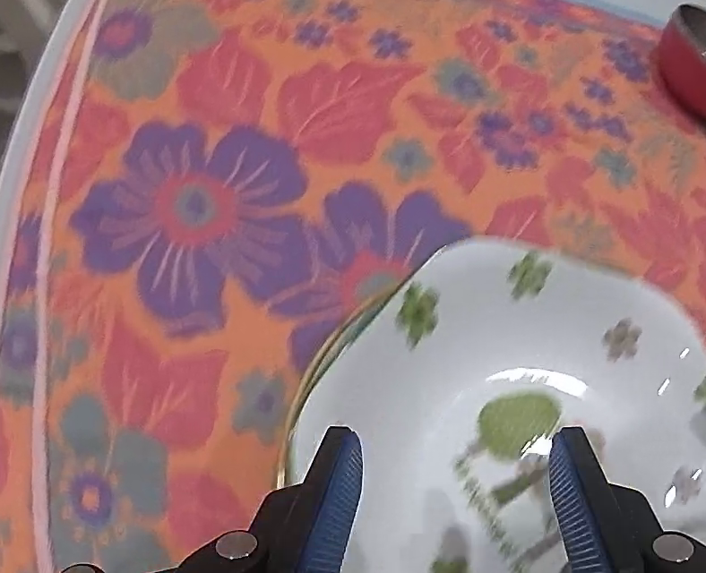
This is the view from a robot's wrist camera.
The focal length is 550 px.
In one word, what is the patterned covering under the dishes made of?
Fabric
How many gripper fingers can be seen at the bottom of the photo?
There are two gripper fingers.
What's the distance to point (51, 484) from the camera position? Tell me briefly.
Roughly 6.9 in from the viewpoint.
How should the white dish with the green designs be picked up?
Grip it gently by the rim and keep it level, since it may chip or break if dropped.
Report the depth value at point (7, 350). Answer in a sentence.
The depth is 7.8 in.
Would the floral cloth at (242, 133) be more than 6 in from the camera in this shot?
yes
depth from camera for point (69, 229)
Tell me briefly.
Somewhere near 8.8 in.
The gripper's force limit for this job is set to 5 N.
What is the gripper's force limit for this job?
5 N
